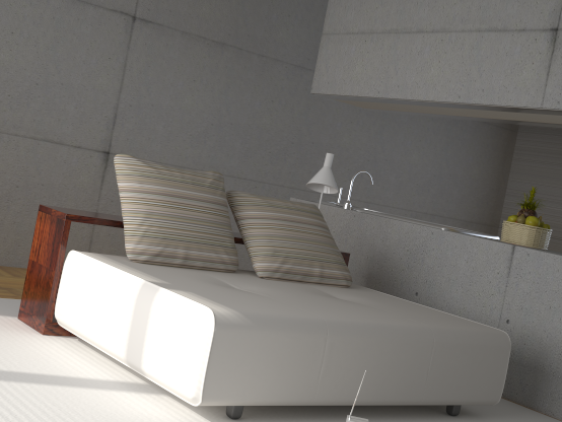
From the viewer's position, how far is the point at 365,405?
4.66m

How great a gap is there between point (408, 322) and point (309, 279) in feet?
3.49

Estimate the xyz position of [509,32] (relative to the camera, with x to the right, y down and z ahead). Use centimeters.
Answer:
(163, -127, 637)

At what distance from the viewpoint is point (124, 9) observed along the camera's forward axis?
307 inches

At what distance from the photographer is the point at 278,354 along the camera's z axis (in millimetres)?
4209

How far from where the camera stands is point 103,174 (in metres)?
7.92

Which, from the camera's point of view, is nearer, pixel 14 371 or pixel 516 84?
pixel 14 371

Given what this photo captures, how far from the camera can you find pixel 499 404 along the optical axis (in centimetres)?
579

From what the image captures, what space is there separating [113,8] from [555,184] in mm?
5787

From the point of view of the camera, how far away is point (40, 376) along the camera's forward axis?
4.31 m

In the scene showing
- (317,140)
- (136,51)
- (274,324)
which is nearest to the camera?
(274,324)

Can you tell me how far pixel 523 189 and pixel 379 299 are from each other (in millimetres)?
5931

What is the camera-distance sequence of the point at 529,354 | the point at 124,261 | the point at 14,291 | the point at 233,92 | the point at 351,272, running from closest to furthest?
the point at 124,261
the point at 529,354
the point at 14,291
the point at 351,272
the point at 233,92

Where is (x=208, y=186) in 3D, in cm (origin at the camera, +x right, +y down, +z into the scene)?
(-46, -16, 564)

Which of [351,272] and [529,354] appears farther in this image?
[351,272]

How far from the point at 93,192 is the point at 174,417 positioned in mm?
4135

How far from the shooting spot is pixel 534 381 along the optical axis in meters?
5.85

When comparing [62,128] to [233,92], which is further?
[233,92]

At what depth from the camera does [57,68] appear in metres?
7.52

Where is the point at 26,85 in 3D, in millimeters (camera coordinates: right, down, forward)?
(-2098, -1035, 7384)

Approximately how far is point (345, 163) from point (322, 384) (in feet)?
17.7

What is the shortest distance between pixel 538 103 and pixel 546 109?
0.07 meters

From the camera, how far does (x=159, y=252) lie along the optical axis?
205 inches
